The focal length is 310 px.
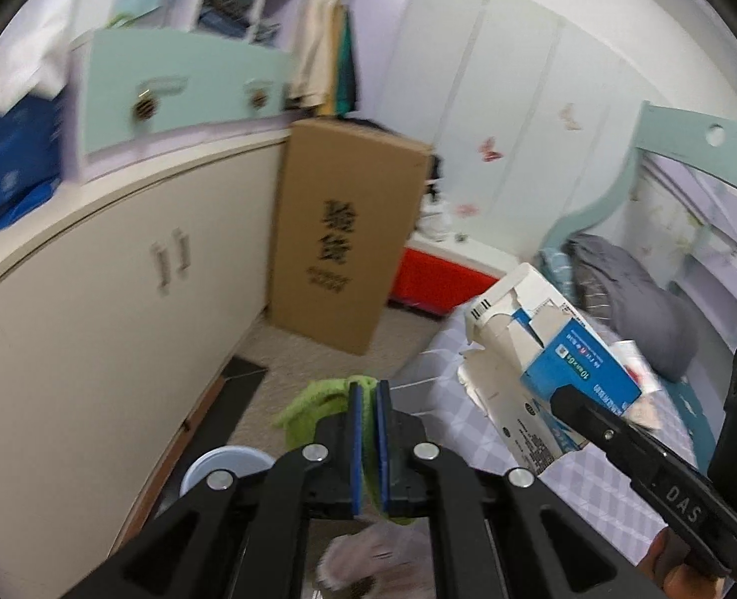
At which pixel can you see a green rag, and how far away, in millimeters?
(313, 405), 141 millimeters

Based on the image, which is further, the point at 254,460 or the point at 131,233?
the point at 254,460

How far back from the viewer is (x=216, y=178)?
23.60 inches

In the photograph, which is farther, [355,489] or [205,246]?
[205,246]

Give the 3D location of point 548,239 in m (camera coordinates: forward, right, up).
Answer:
(1.476, 1.002, 0.344)

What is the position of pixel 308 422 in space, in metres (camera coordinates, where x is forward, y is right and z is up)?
(0.140, -0.030, -0.060)

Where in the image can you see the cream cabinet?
(114, 305)

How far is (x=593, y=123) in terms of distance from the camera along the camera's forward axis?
107.3cm

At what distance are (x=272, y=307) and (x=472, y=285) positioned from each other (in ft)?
2.92

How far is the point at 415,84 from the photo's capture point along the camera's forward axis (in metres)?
1.21

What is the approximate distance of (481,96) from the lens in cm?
117.7

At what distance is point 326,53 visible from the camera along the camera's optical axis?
796mm

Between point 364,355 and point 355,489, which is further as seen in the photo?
point 364,355

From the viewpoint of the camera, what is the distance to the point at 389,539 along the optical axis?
22.3cm

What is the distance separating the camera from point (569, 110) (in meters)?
1.08

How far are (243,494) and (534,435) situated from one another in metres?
0.16

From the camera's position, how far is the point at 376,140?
0.78m

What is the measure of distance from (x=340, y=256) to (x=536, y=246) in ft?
3.86

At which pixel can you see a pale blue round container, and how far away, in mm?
(236, 459), 578 mm

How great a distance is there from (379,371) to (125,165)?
1.10 m

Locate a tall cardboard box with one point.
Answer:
(343, 231)
